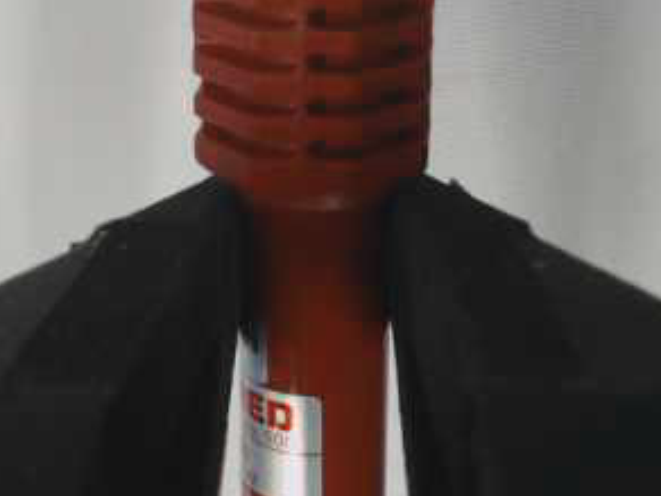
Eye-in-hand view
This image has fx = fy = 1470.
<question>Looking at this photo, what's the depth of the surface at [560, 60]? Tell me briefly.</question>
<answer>Roughly 23.7 centimetres from the viewpoint.</answer>
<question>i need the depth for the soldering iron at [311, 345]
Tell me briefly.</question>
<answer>About 15.4 centimetres from the camera.</answer>
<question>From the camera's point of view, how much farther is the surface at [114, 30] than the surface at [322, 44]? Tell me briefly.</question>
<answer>The gap is 7.7 centimetres.</answer>
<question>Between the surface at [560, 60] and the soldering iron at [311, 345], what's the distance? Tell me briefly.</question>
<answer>Estimated: 10.0 centimetres.</answer>
